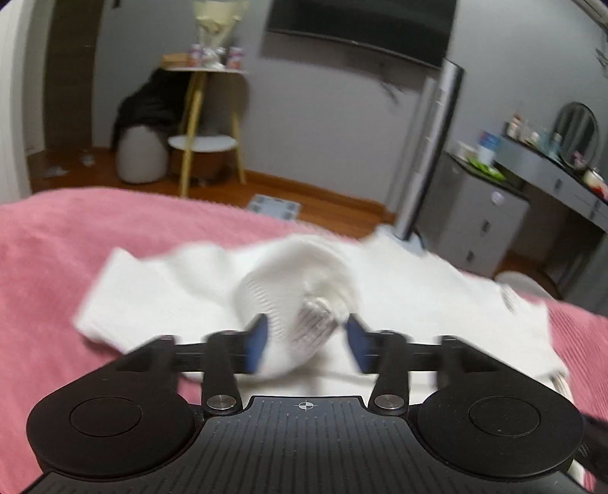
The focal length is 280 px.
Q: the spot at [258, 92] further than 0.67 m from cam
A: Yes
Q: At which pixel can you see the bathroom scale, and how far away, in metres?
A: [274, 207], 1.53 m
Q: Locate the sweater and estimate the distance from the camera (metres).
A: [171, 289], 0.26 m
